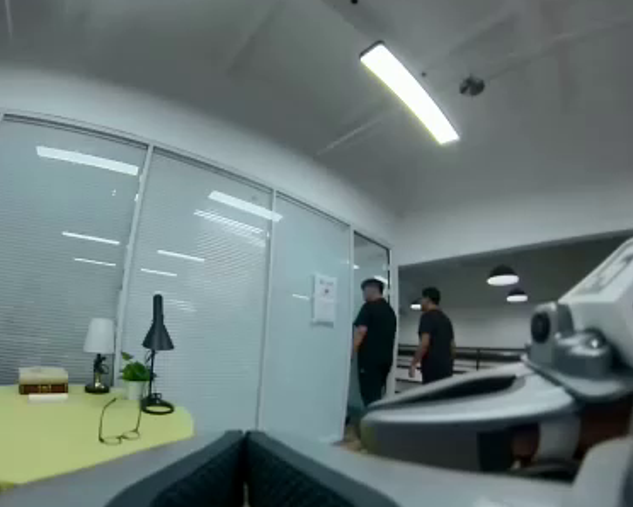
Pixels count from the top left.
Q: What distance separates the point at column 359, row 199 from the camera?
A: 136.9 in
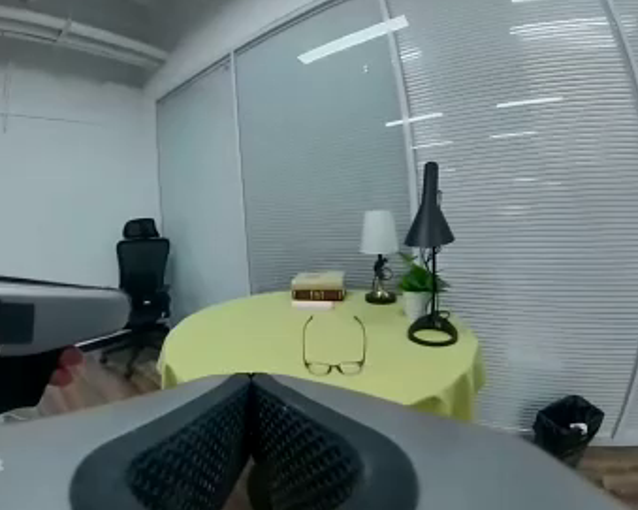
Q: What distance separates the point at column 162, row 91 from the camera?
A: 86.6 in
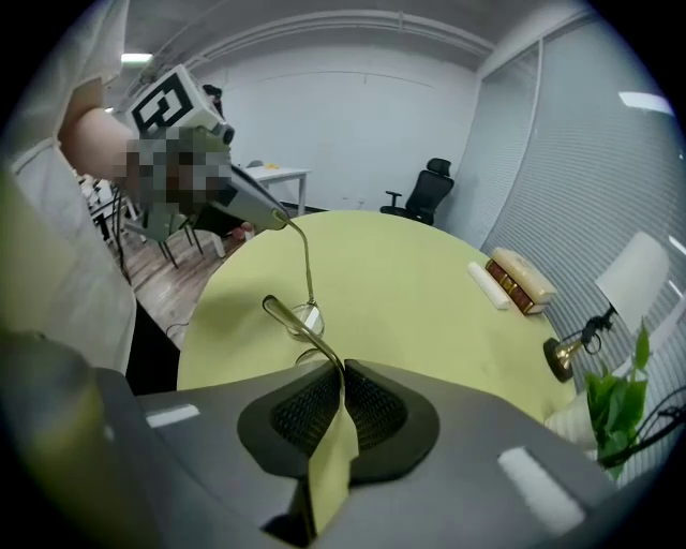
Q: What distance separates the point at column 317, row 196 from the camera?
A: 95.9 in
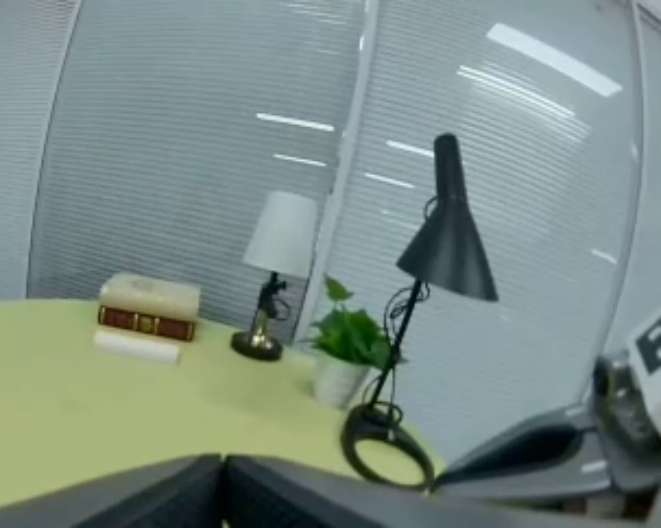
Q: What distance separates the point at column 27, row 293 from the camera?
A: 37.2 in
